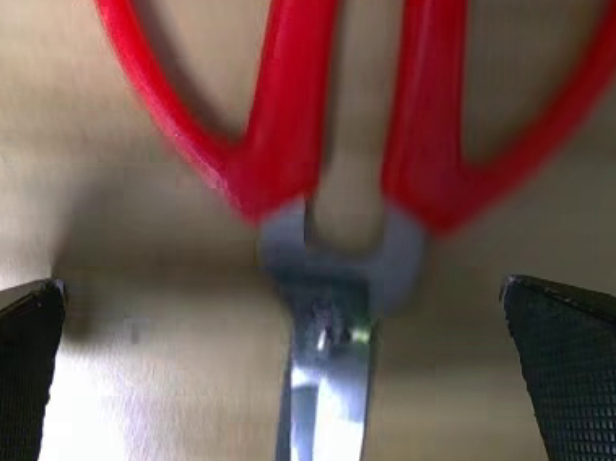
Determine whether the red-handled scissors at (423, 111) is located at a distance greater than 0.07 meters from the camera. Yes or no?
Yes
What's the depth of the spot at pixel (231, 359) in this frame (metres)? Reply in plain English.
It's roughly 0.105 meters from the lens.
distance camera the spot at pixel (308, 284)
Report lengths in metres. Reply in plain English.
0.103 meters from the camera.
